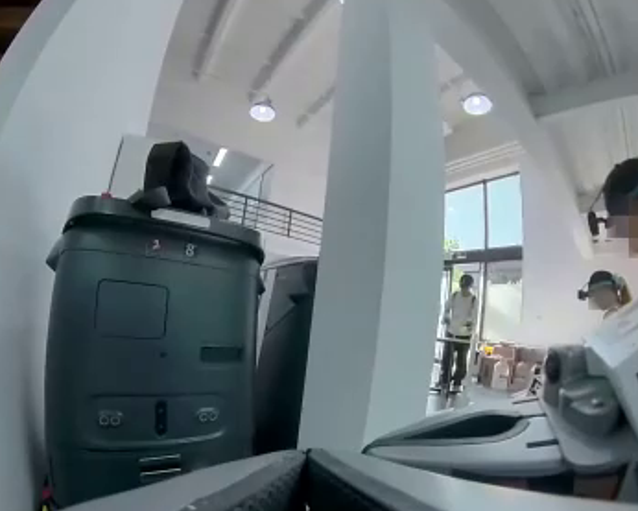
I want to know how far pixel <207, 115> is from the camera. (in m) No need to be exact.
5.0
Camera-to-pixel <460, 96> range, in m? No need to be exact.
4.7
Camera distance of pixel <78, 154>, in m? No need to be exact.
0.8
Let me know the depth of the dark grey bin at <152, 338>. (in m) No need to be exact.
0.5
From where the camera sits, does the white pillar at <382, 205> lie nearer than pixel <548, 238>? True or false?
True
